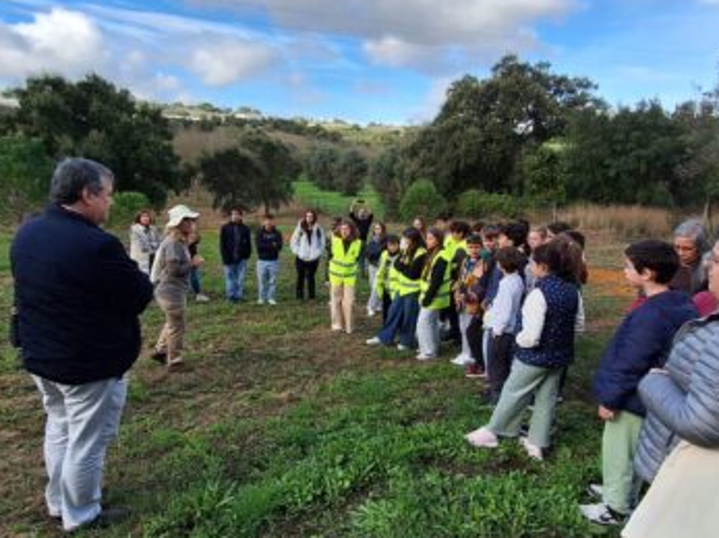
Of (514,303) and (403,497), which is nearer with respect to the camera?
(403,497)

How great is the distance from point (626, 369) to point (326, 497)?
194cm

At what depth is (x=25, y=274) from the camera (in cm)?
285

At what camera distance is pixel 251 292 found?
10.9 m

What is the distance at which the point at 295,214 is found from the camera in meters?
33.2

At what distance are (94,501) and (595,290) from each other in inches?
411

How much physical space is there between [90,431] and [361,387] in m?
2.95

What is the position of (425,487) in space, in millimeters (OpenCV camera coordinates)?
(421, 1384, 3615)

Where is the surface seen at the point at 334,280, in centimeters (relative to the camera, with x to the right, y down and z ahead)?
(-36, 15, 792)

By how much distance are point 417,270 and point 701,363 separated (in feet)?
16.5

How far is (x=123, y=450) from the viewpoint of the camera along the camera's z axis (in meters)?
4.27

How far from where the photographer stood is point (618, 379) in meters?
3.02

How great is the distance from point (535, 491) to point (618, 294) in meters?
8.57

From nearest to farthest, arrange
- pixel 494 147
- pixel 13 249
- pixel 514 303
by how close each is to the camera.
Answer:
pixel 13 249, pixel 514 303, pixel 494 147

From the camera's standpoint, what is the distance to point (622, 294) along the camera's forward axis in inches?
433

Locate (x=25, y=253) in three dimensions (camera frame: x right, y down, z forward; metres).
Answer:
(-1.71, -0.09, 2.84)

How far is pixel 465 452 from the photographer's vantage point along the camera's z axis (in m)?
4.12

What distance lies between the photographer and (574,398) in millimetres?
5422

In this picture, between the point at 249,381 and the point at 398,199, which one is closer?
the point at 249,381

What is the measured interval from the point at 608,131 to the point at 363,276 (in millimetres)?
17166

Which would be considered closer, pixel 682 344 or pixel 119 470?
pixel 682 344

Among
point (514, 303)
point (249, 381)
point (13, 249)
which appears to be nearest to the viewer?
point (13, 249)

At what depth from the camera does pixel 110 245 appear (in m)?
2.81
